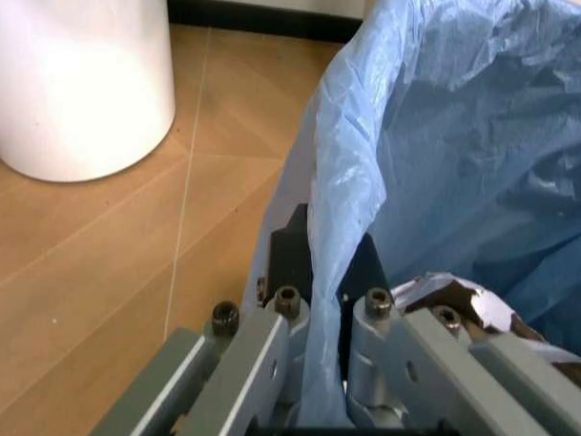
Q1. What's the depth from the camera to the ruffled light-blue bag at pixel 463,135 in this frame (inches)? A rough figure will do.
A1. 7 in

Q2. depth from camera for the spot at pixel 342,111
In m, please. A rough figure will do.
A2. 0.10 m

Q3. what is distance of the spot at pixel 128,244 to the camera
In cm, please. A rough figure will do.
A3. 51 cm

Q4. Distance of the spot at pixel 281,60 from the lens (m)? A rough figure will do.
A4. 0.90 m

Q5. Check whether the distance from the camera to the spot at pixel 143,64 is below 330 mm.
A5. nope

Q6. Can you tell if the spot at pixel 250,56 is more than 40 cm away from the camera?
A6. yep

